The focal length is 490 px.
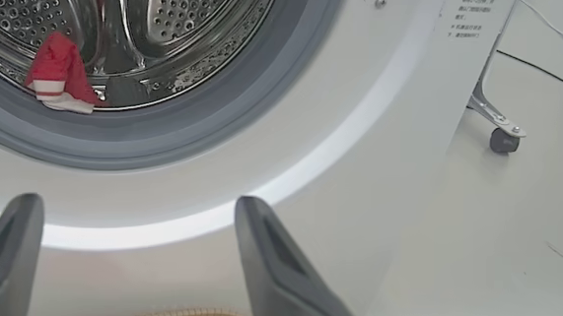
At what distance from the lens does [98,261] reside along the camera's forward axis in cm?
40.5

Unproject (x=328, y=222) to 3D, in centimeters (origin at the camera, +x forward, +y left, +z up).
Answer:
(46.7, -3.9, -5.9)

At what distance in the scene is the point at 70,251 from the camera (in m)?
0.388

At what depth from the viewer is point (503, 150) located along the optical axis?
1.169 m

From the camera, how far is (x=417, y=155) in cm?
44.8

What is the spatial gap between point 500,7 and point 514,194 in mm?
725

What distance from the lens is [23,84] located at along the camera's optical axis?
1.202 ft

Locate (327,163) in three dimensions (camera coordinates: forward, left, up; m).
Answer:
(0.422, -0.035, -0.006)

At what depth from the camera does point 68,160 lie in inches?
14.11

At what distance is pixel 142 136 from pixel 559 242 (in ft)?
2.635

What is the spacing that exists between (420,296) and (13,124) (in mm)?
615

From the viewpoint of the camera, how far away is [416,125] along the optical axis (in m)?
0.427

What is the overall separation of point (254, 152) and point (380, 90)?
0.107 metres

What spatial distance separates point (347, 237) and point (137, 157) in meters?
0.217

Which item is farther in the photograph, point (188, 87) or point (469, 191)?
point (469, 191)

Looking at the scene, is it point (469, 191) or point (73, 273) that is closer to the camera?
point (73, 273)

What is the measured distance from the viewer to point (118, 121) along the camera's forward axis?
38.3 cm

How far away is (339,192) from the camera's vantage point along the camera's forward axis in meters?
0.447

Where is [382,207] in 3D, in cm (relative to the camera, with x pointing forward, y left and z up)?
(47.6, -8.5, -4.5)

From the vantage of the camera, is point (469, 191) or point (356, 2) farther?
point (469, 191)
